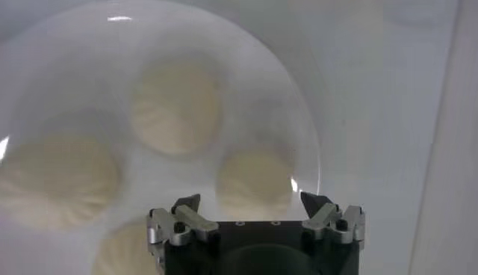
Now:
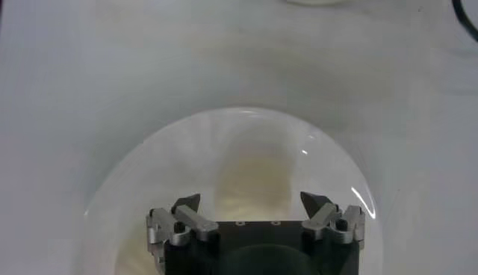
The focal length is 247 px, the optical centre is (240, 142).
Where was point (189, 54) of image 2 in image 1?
out of view
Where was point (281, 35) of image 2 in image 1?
out of view
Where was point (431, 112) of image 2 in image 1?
[380, 40]
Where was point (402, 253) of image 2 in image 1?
[343, 187]
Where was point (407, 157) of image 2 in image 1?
[353, 86]
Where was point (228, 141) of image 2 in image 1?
[145, 45]
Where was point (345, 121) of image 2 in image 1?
[287, 39]
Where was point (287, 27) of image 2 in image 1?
out of view
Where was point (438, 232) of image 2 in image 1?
[380, 167]
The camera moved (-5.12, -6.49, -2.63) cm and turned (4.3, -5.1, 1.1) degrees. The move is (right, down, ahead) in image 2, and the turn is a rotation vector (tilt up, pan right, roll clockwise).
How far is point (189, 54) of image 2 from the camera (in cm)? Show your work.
In image 1: out of view, so can't triangulate
Estimated depth: about 25.1 cm
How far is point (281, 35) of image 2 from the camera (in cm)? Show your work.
In image 1: out of view, so can't triangulate
Estimated depth: about 27.0 cm
